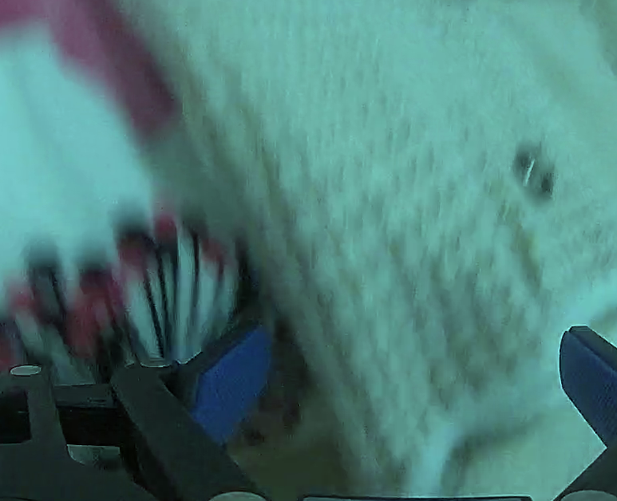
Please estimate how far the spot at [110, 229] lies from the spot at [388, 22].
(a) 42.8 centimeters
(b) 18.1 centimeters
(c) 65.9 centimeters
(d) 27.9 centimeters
b

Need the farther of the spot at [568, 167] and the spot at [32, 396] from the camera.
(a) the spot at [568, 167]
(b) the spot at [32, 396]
a

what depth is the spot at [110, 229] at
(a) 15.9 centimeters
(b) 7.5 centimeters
a

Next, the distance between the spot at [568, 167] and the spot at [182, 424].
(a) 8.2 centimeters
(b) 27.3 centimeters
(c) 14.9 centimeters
b

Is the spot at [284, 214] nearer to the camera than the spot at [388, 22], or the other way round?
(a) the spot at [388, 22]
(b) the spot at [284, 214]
b

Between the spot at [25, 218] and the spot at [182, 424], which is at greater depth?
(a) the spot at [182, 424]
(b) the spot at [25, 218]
b

